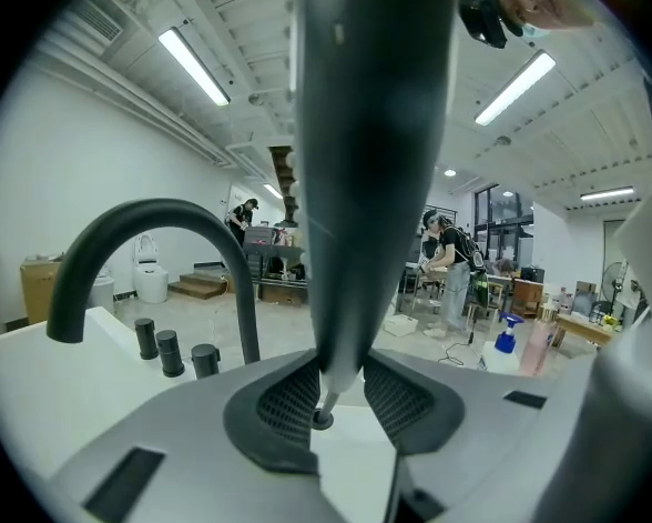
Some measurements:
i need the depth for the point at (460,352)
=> It's about 1.25 meters away.
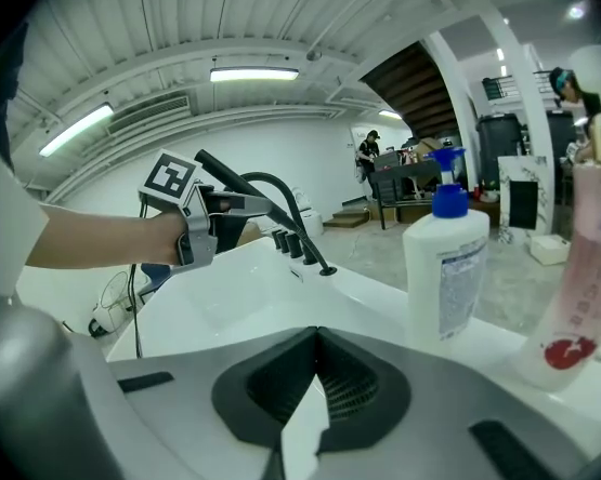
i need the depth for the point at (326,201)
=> It's about 3.66 meters away.
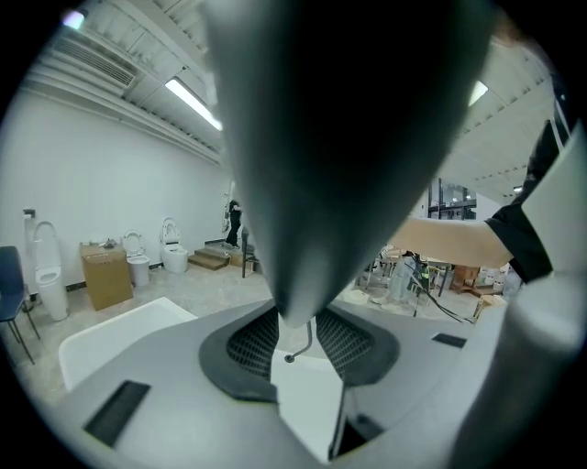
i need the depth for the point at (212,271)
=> It's about 2.47 meters away.
